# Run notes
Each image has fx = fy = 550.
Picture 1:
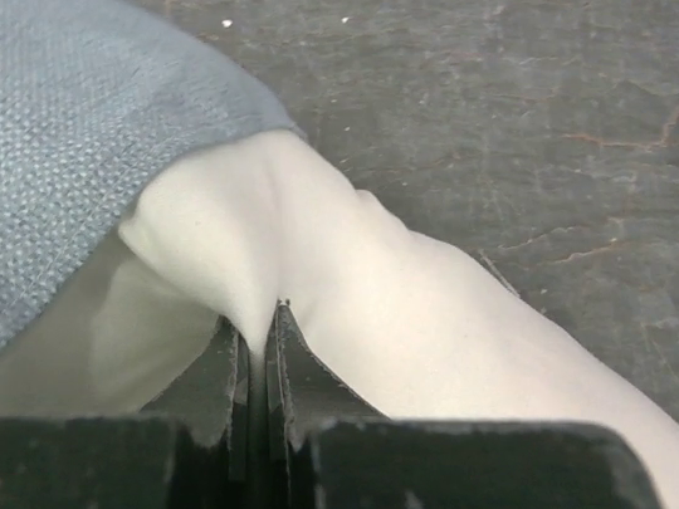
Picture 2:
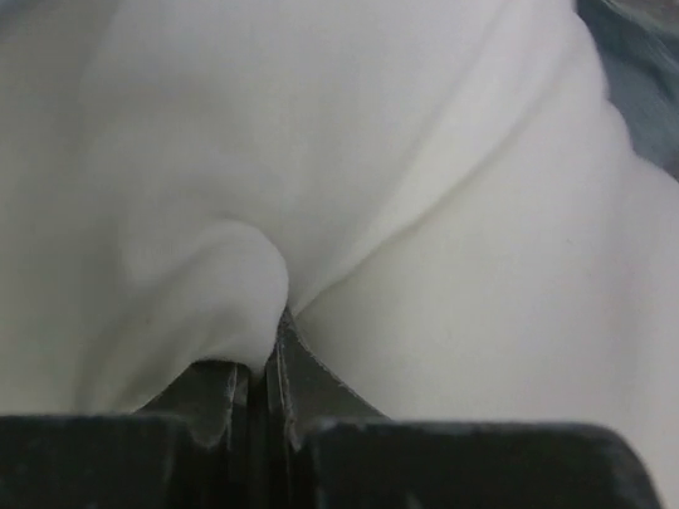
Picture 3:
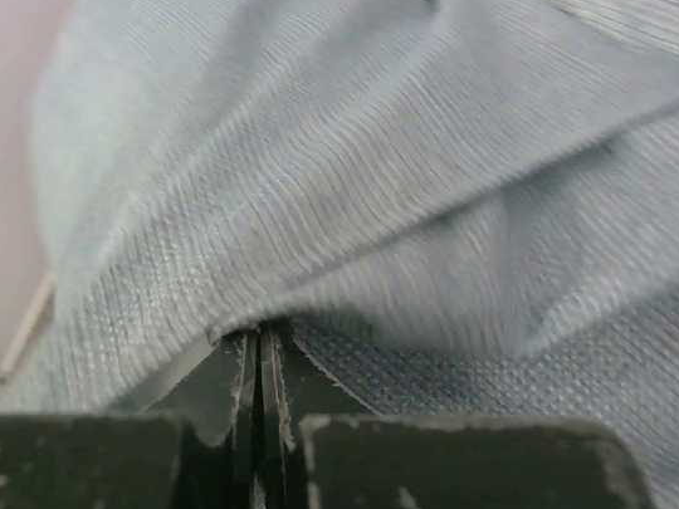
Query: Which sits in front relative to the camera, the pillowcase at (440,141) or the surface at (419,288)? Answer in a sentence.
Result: Comparing how far the pillowcase at (440,141) and the surface at (419,288) are from the camera, the nearer is the surface at (419,288).
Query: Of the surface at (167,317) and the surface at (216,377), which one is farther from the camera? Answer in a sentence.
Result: Between the surface at (216,377) and the surface at (167,317), the one lying at greater depth is the surface at (167,317).
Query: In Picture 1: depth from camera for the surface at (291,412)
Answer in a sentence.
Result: The camera sees the surface at (291,412) at a depth of 3.1 inches.
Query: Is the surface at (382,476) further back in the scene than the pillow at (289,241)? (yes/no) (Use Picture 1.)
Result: No.
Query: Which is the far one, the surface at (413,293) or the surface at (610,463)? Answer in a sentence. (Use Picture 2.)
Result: Comparing how far the surface at (413,293) and the surface at (610,463) are from the camera, the farther is the surface at (413,293).
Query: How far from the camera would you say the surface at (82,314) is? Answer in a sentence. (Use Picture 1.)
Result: The distance from the camera to the surface at (82,314) is 5.1 inches.
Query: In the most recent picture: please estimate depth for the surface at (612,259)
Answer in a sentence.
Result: The surface at (612,259) has a depth from the camera of 5.9 inches.
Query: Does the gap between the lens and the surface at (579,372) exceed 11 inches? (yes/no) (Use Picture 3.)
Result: No.
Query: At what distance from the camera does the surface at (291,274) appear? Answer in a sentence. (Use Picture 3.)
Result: The surface at (291,274) appears at a camera distance of 5.5 inches.
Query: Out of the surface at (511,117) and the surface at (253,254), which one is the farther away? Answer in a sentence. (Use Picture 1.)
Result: Given the surface at (511,117) and the surface at (253,254), the farther one from the lens is the surface at (511,117).
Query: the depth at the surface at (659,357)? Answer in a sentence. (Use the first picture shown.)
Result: The estimated depth of the surface at (659,357) from the camera is 16.9 inches.
